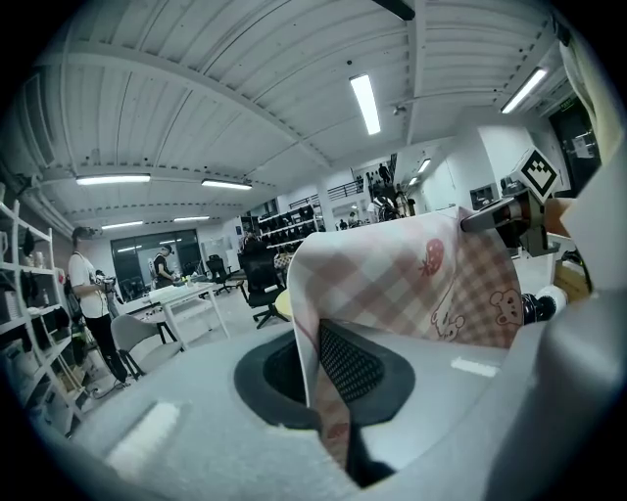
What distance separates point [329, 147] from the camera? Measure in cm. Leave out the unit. 281.2
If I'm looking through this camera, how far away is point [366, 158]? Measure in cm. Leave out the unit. 310.1
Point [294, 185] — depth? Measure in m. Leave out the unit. 4.091
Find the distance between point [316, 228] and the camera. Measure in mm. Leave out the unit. 3553
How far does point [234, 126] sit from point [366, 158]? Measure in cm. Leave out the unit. 284.5
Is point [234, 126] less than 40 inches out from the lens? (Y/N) N
